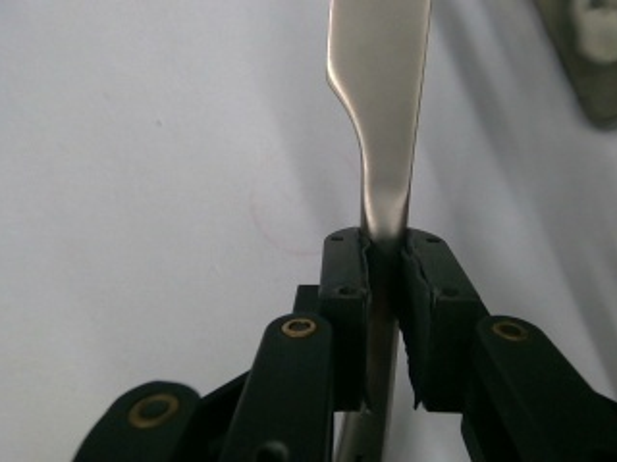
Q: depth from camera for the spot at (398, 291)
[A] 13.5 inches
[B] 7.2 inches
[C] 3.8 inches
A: [C] 3.8 inches
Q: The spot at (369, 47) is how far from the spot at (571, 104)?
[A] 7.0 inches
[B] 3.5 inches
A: [B] 3.5 inches
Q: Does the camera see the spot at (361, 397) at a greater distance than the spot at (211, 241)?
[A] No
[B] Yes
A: [A] No
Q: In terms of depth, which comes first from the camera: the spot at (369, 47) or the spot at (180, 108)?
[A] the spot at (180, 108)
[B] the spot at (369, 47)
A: [B] the spot at (369, 47)
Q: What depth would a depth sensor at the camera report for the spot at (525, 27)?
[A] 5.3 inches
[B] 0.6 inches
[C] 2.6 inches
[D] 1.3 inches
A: [A] 5.3 inches
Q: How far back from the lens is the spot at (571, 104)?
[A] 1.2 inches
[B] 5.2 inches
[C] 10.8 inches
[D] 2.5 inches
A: [B] 5.2 inches
